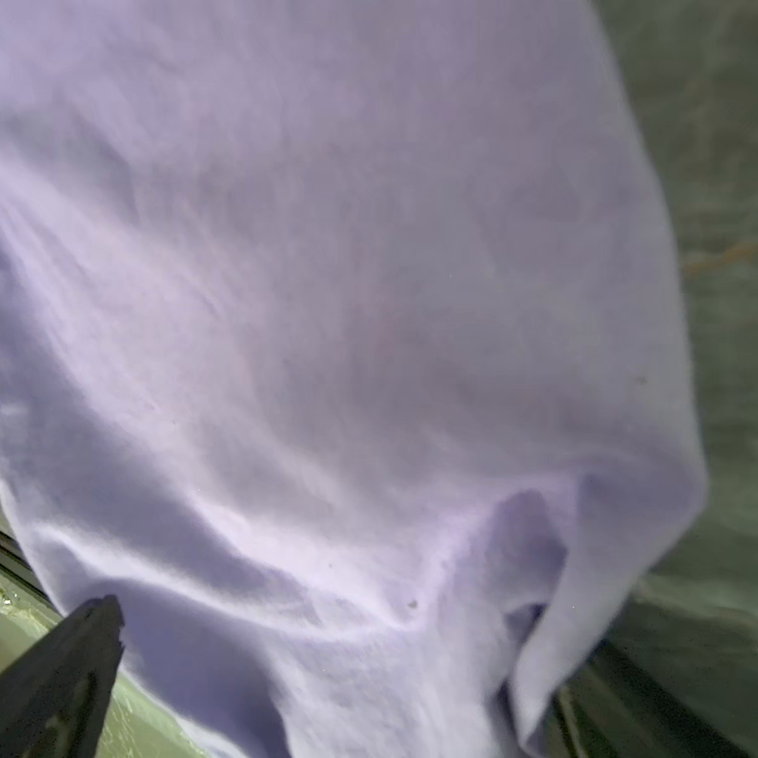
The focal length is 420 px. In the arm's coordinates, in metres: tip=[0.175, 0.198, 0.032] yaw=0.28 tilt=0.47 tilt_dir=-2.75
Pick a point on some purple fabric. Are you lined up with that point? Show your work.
Purple fabric: at (223, 169)
Spot straight below the gripper: (352, 564)
Error right in the picture ≈ -0.023 m
Error up in the picture ≈ 0.085 m
Picture right, in the arm's axes = (cos(yaw), sin(yaw)) = (cos(0.28), sin(0.28)) = (0.961, 0.276)
Picture up, in the arm's axes = (-sin(yaw), cos(yaw)) = (-0.276, 0.961)
Move = error right · picture right + error up · picture up = -0.023 · (0.961, 0.276) + 0.085 · (-0.276, 0.961) = (-0.046, 0.075) m
Goal = tip + move = (0.175, 0.198) + (-0.046, 0.075) = (0.129, 0.273) m
Distance to move = √((-0.046)² + 0.075²) = 0.088 m
Lined up (within 0.02 m)? 0.088 ≥ 0.02, so no
